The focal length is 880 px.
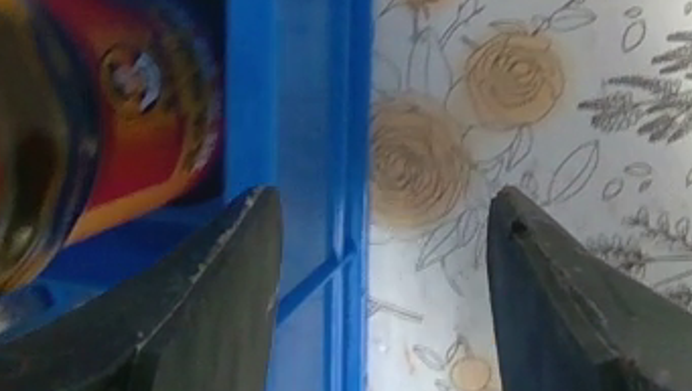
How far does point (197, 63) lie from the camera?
0.655 ft

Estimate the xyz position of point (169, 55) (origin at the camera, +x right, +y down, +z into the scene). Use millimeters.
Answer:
(-38, -30, 189)

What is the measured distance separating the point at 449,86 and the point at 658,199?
0.064m

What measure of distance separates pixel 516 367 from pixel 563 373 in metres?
0.033

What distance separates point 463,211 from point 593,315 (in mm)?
163

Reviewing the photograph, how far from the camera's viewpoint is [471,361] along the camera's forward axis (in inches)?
10.30

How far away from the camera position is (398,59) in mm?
248

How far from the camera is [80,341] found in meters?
0.086

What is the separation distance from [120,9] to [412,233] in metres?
0.113

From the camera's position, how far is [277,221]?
0.141m

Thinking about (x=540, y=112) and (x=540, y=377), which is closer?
(x=540, y=377)

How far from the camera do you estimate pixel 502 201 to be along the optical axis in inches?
5.37

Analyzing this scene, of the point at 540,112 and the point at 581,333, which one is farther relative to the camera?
the point at 540,112

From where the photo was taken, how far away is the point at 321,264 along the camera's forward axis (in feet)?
0.847

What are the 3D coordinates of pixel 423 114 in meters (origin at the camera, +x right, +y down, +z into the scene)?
(0.022, -0.023, 0.249)

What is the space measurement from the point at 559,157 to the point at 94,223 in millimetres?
126

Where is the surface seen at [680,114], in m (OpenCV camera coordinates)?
(0.089, -0.021, 0.227)

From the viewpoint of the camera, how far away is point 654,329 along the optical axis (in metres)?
0.085

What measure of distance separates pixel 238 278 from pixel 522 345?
3.6cm

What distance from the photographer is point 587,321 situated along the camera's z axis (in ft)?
0.289
